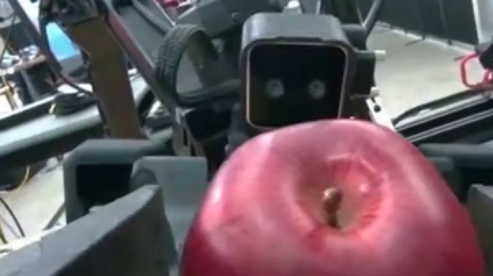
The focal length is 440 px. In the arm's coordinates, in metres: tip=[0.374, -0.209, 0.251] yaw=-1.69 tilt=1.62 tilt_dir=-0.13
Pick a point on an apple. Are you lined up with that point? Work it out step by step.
Apple: pixel (332, 259)
Where the gripper would land if lowered vertically: (318, 203)
Error right in the picture ≈ 0.000 m
Error up in the picture ≈ -0.027 m
Picture right, in the arm's axes = (cos(yaw), sin(yaw)) = (cos(-1.69), sin(-1.69)) = (-0.119, -0.993)
Picture up, in the arm's axes = (-sin(yaw), cos(yaw)) = (0.993, -0.119)
Move = error right × picture right + error up × picture up = 0.000 × (-0.119, -0.993) + (-0.027) × (0.993, -0.119) = (-0.027, 0.003) m
Target = tip + move = (0.374, -0.209) + (-0.027, 0.003) = (0.347, -0.206) m
Length of the move = √((-0.027)² + 0.003²) = 0.027 m
Lined up (within 0.02 m)? 0.027 ≥ 0.02, so no
